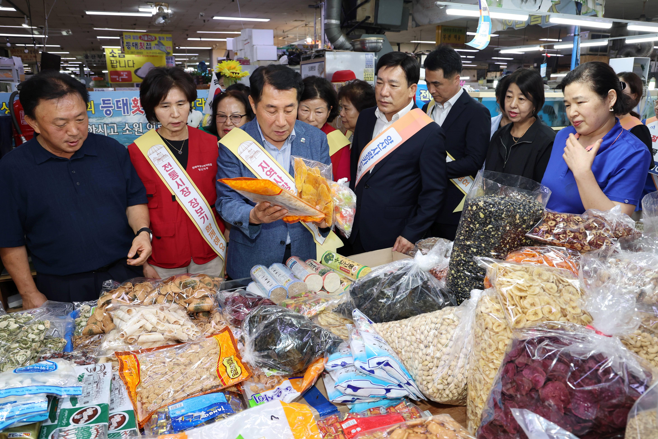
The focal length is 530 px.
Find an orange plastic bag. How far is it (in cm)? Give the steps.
Location: (276, 198)
Edges: (220, 178), (329, 222)
Size in pixels = sqrt((329 - 220)^2 + (222 - 178)^2) = 118 px
Physical size: about 36.0 cm
Depth = focal length * physical size / size in pixels = 530 * 36.0 / 118 = 161.7 cm
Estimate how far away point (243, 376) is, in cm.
140.5
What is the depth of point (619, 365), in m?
1.045
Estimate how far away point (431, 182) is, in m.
2.341
